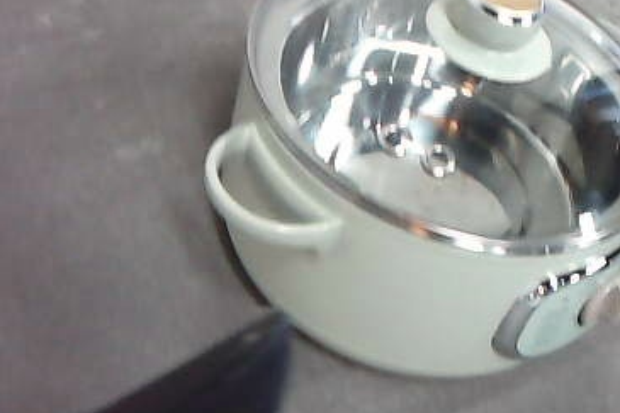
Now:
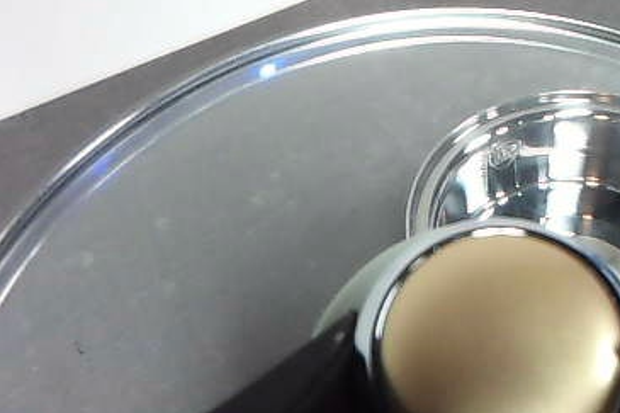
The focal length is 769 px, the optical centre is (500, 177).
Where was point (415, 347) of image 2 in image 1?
moved
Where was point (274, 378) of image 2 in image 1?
on the gripper
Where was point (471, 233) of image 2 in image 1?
moved
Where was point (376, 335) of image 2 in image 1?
moved
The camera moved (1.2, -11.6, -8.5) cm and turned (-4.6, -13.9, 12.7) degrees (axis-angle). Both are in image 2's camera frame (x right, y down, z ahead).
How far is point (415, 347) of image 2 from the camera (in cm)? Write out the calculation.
Same point in image 1: it moved, so can't triangulate
Estimated depth ≈ 11.0 cm
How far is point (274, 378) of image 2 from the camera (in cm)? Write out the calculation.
Same point in image 1: it moves with the camera, so can't triangulate
Estimated depth ≈ 10.2 cm
